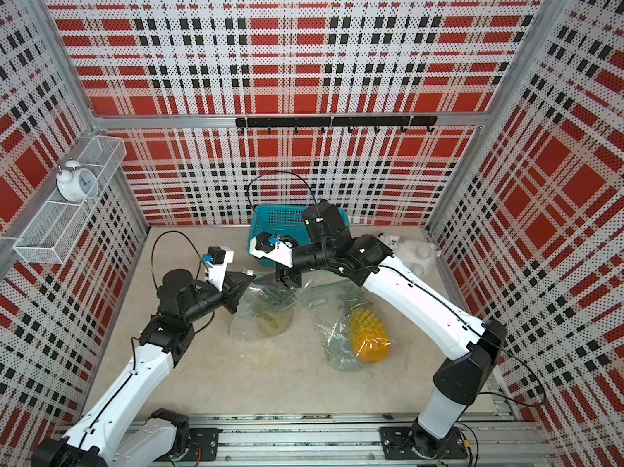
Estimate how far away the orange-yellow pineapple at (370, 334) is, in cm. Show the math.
Actual span: about 16.2 cm
Edge pixels: (360, 306), (379, 362)
Span in pixels = sqrt((379 - 360)^2 + (362 - 306)^2) = 59 px
Focal length: about 300 px
Depth = focal length * actual span / span in pixels = 300 * 16.2 / 59 = 82.4 cm
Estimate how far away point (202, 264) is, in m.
0.624
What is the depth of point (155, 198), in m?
1.165
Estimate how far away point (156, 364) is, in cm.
51.5
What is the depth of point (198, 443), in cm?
74.5
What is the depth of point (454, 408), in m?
0.537
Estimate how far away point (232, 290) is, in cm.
63.9
